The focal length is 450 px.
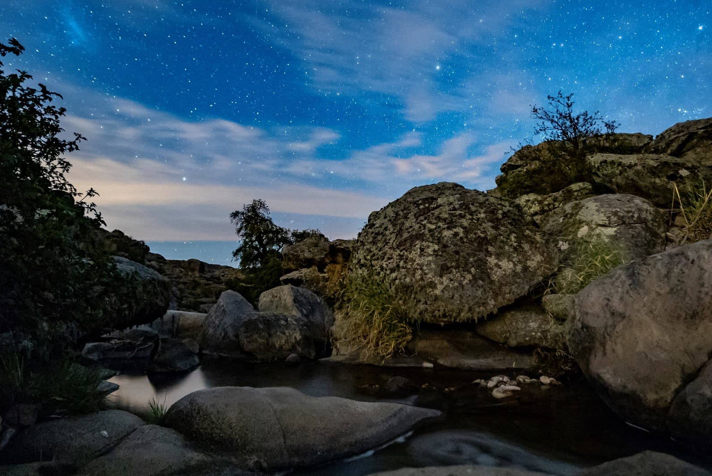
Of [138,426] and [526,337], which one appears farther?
[526,337]

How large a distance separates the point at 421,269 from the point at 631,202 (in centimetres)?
454

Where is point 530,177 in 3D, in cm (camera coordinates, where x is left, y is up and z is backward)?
(-543, 190, -1369)

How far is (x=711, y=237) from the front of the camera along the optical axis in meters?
7.74

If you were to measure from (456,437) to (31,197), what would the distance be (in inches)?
223

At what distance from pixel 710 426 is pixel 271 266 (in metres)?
15.0

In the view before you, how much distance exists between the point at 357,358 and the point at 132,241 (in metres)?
24.2

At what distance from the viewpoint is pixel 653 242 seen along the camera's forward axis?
335 inches

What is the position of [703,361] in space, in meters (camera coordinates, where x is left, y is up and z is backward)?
(-3.78, -1.33, -4.87)

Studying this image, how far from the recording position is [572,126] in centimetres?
1400

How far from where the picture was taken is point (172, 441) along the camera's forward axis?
4755 millimetres

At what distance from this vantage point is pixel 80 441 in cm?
459

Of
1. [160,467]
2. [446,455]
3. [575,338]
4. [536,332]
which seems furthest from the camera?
[536,332]

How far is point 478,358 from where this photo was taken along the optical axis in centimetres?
872

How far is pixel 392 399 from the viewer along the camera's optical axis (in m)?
7.14

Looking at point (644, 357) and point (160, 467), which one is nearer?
point (160, 467)

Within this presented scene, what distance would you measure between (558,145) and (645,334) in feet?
35.3

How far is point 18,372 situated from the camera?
4.98 meters

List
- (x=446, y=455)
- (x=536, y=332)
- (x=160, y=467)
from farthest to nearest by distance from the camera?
(x=536, y=332) > (x=446, y=455) > (x=160, y=467)

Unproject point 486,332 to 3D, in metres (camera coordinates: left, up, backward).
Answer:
(-2.60, -1.88, -8.96)

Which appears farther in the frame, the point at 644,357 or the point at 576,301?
the point at 576,301

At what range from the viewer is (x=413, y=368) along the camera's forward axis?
9.08m

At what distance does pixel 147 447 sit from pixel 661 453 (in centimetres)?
464
